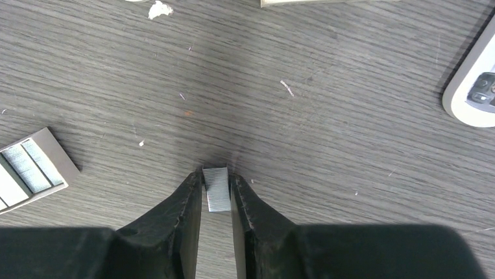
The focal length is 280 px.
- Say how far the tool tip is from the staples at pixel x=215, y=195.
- approximately 0.7 centimeters
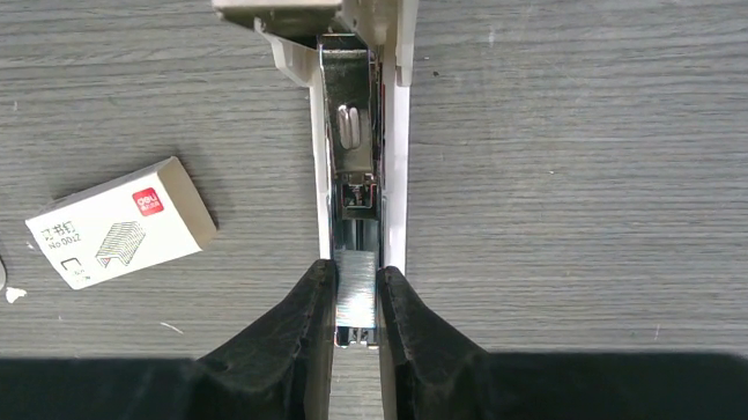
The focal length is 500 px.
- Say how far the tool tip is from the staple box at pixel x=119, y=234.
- approximately 8.1 centimeters
